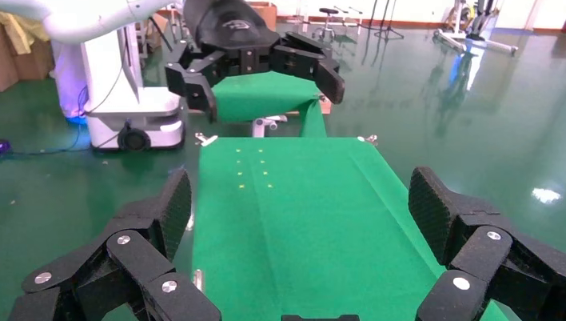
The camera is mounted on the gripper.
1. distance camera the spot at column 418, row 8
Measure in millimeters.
5179 mm
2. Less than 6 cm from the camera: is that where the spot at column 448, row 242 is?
no
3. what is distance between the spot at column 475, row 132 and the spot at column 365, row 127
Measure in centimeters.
78.2 cm
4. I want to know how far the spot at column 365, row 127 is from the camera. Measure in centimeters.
249.4 cm
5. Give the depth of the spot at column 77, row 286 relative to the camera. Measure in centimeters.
9.1 cm
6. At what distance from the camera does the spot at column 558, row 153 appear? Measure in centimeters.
227.8 cm
